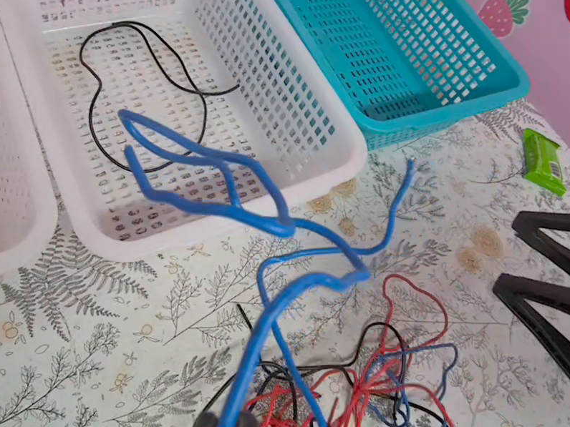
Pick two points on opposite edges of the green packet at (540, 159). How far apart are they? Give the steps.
Real size ~ 7.4 cm
Opposite edges: (537, 131), (545, 189)
Size in the image = sqrt((545 - 537)**2 + (189 - 131)**2) = 59 px
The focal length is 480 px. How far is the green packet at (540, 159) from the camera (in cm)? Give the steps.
Depth = focal length * real size / size in the image = 480 * 7.4 / 59 = 60.2 cm
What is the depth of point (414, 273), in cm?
49.1
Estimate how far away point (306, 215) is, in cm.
50.0
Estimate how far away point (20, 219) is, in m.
0.364
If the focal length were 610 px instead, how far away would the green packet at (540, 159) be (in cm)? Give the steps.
Depth = focal length * real size / size in the image = 610 * 7.4 / 59 = 76.5 cm
